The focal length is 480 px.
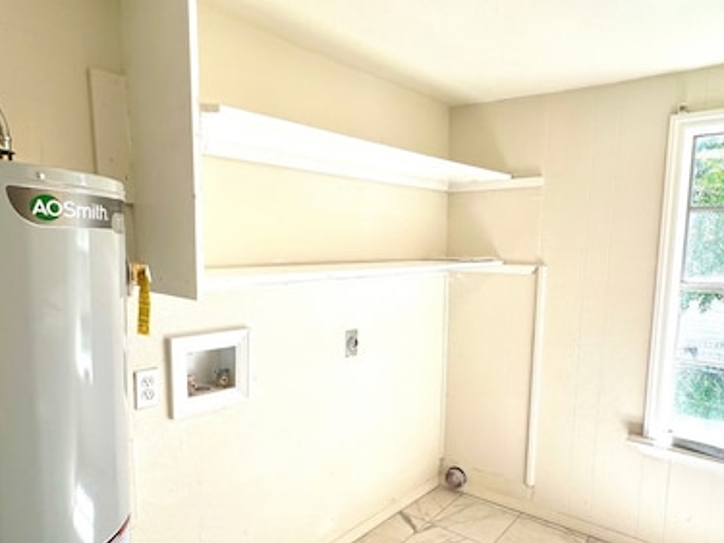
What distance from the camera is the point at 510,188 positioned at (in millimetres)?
2587

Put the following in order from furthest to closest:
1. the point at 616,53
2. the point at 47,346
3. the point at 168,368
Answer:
the point at 616,53 → the point at 168,368 → the point at 47,346

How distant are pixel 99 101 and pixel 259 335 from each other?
93 centimetres

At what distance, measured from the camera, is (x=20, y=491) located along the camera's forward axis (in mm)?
655

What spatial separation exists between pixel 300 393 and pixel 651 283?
5.53 ft

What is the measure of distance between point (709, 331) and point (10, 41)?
271 centimetres

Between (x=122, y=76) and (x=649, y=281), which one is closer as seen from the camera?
(x=122, y=76)

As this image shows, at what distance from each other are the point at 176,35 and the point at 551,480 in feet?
8.37

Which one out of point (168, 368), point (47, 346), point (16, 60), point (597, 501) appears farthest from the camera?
point (597, 501)

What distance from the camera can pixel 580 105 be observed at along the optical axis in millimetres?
2379

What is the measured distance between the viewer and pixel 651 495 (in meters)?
2.15

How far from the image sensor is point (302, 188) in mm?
2034

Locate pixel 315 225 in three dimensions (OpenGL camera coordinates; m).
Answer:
(-0.19, 0.19, -2.10)

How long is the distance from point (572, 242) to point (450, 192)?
2.48 ft

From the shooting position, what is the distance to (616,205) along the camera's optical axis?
2266mm

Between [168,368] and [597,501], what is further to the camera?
[597,501]

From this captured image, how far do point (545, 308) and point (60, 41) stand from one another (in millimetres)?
2235

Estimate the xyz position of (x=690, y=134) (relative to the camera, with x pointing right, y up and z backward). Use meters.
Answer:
(1.45, 0.59, -2.11)

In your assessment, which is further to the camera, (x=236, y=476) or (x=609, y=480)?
(x=609, y=480)

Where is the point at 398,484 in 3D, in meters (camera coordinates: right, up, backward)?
(0.21, -1.21, -2.60)

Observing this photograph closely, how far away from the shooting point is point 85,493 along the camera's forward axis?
73 centimetres

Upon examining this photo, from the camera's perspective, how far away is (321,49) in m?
2.03

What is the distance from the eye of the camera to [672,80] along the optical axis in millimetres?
2146
